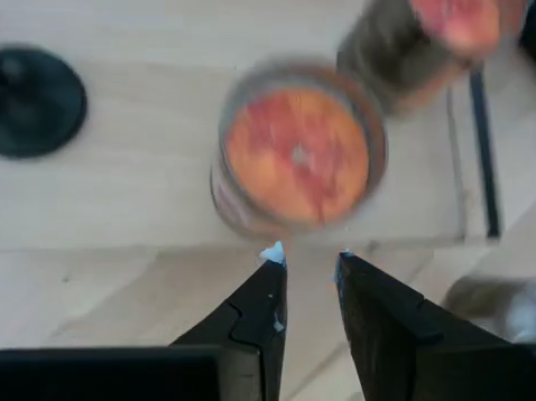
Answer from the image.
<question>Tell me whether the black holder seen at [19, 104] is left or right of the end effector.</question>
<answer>The answer is left.</answer>
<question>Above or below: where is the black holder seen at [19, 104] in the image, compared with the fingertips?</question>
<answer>In the image, the black holder seen at [19, 104] is above the fingertips.</answer>
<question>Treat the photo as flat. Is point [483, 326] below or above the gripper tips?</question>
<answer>In the photo, point [483, 326] is below the gripper tips.</answer>
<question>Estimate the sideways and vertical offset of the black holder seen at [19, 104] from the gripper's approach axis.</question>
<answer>Move 0.16 m left and 0.04 m up.</answer>
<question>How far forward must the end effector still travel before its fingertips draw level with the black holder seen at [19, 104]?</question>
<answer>Around 0.11 m to go.</answer>
